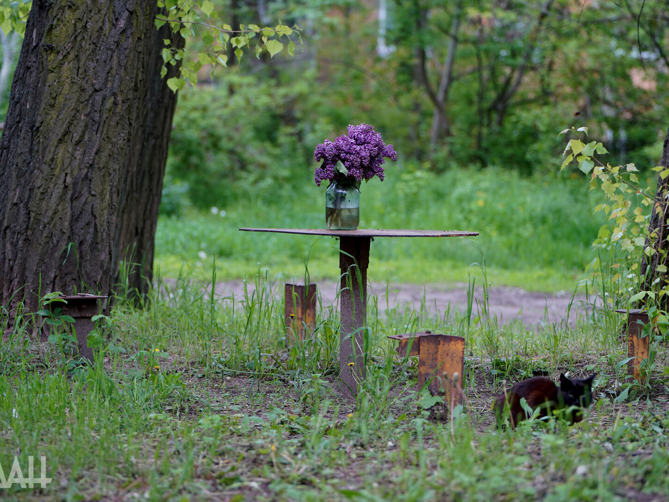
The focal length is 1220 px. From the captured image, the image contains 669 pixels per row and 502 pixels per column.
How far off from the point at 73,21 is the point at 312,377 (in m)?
2.77

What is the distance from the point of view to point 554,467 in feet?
13.9

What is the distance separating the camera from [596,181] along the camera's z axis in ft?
24.4

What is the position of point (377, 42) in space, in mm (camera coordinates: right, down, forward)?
(1286, -6247, 36490)

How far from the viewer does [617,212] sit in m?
7.29

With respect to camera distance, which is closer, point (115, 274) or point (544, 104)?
point (115, 274)

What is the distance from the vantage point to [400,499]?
12.7 ft

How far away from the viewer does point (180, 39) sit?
936 cm

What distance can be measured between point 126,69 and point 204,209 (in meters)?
17.0

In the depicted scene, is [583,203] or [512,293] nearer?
[512,293]

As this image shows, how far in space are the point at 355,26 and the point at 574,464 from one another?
35031mm

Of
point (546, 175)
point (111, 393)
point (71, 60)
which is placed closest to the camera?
point (111, 393)

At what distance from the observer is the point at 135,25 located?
7.71 metres

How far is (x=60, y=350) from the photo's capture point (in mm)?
6505

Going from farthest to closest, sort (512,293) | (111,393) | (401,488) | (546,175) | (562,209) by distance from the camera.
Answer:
(546,175) > (562,209) > (512,293) > (111,393) > (401,488)

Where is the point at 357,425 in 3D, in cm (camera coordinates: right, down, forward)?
(10, 75, 526)

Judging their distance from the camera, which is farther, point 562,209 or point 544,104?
point 544,104

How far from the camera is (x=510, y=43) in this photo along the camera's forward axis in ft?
97.9

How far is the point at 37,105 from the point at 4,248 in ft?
2.89

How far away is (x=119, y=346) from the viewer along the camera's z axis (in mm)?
7332

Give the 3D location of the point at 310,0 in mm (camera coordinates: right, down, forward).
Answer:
(-572, -5883, 28647)

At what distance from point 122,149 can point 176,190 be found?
49.9ft

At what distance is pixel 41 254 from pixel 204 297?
3.80 meters
